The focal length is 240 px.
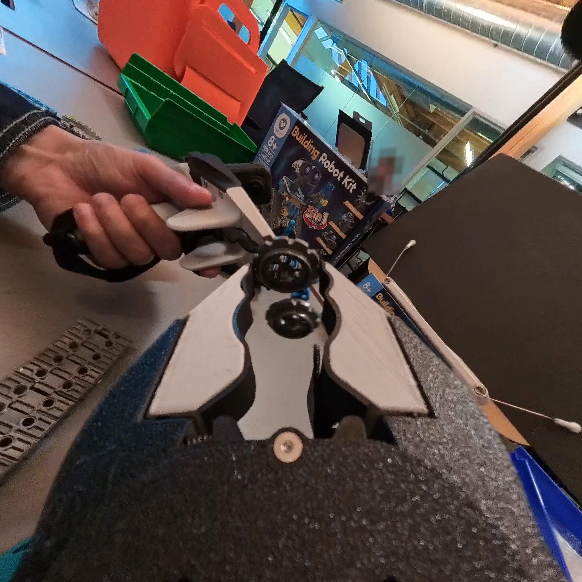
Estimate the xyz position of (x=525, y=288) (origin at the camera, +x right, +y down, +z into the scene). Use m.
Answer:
(0.321, -0.004, 0.335)

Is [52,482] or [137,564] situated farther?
[52,482]

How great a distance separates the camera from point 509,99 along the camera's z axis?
9.356 ft

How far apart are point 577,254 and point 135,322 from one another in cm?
54.2

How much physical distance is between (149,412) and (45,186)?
214mm

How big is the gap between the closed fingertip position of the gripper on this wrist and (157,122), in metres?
0.498

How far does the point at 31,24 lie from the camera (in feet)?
1.737

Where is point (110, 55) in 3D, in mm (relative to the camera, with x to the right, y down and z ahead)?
(-512, -668, 691)

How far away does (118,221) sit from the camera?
176mm

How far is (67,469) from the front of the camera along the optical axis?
0.169 feet

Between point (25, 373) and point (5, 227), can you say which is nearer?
point (25, 373)

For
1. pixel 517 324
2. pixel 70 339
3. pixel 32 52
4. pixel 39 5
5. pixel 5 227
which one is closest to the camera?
pixel 70 339

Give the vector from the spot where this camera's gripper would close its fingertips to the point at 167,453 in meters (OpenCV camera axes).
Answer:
(-0.026, 0.051, -0.099)

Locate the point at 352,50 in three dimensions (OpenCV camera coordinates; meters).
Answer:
(1.088, -4.288, 4.347)

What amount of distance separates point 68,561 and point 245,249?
0.166m

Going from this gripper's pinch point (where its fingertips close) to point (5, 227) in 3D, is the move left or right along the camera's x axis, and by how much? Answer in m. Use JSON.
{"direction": "left", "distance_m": 0.248}

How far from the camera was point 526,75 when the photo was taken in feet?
8.923

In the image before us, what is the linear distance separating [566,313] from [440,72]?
14.809ft

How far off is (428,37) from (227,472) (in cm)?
512.6

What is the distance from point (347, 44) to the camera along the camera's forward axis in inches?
171.97

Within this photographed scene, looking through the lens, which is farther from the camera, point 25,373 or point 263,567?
point 25,373

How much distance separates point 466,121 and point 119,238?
450.2cm

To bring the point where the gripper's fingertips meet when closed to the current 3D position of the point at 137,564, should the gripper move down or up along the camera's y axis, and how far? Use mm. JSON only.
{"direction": "down", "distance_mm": 57}

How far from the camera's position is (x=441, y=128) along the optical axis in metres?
3.698

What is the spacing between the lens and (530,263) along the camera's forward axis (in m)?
0.343

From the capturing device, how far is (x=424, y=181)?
3.984 meters

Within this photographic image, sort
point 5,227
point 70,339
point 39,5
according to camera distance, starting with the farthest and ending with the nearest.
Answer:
point 39,5 → point 5,227 → point 70,339
